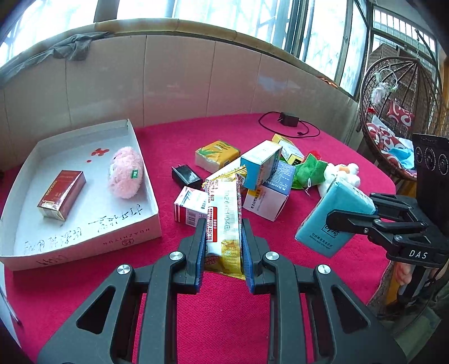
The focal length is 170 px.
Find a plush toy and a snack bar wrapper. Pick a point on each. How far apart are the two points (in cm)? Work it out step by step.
Plush toy: at (126, 165), depth ≈ 19.2 cm
Snack bar wrapper: at (223, 225), depth ≈ 10.5 cm
Offset across the image ≈ 13.0 cm
Depth offset = 19.2 − 10.5 = 8.7 cm
Total distance = √(offset across the image² + depth offset²) = √(13.0² + 8.7²) = 15.6 cm
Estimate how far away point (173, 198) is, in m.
0.236
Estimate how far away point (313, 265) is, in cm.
17.8
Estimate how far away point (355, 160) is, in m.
0.468
